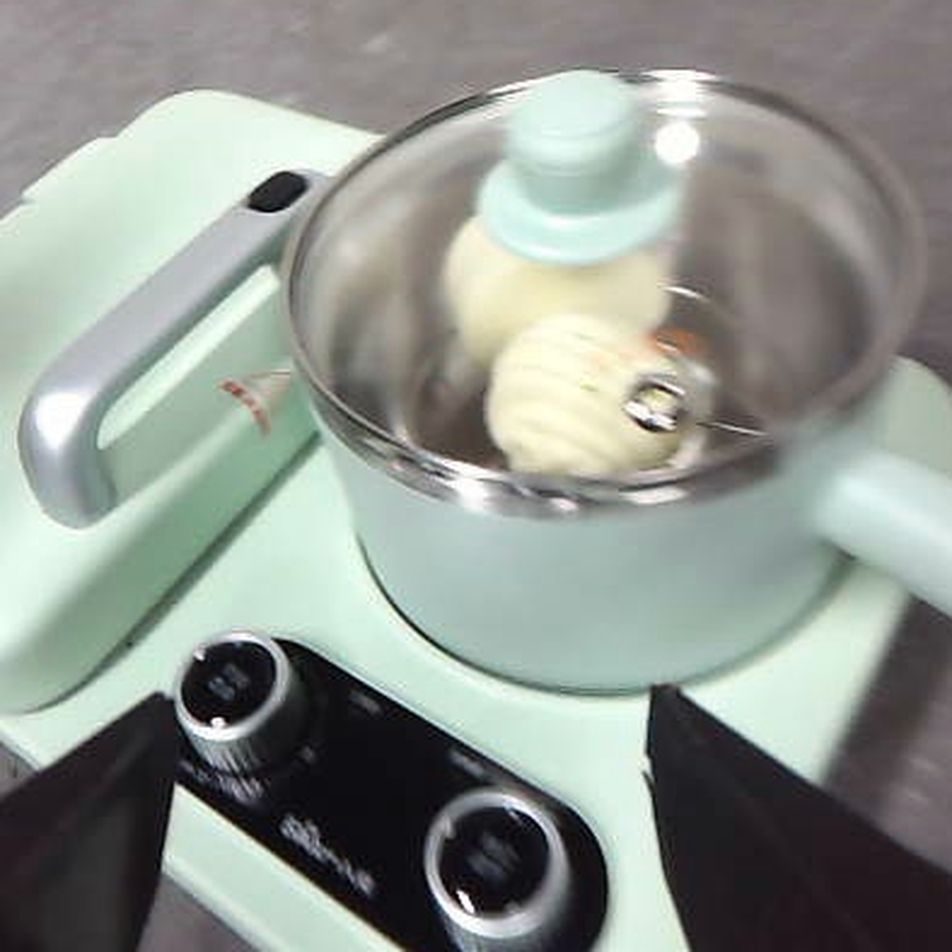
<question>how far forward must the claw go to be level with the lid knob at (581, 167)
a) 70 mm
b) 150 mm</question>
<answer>b</answer>
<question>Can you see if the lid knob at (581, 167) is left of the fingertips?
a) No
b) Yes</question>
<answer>a</answer>
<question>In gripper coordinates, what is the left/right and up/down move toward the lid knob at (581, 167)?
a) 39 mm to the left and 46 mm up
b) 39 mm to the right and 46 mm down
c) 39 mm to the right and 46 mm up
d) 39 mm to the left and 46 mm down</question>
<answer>c</answer>
